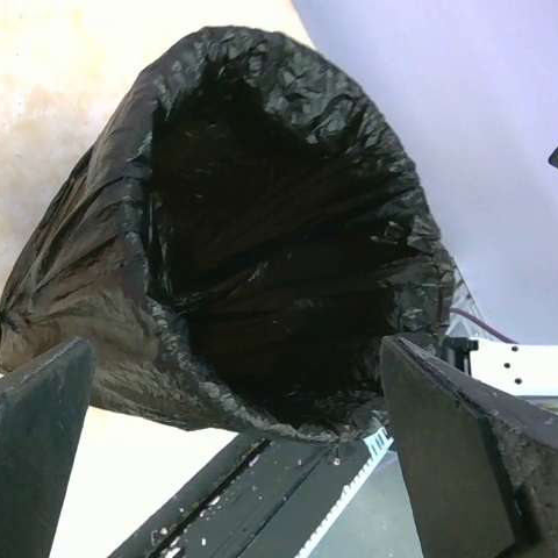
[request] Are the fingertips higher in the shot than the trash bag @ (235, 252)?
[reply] no
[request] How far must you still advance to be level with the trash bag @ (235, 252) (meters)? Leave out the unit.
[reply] 0.244
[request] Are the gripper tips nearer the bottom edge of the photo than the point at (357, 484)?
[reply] no
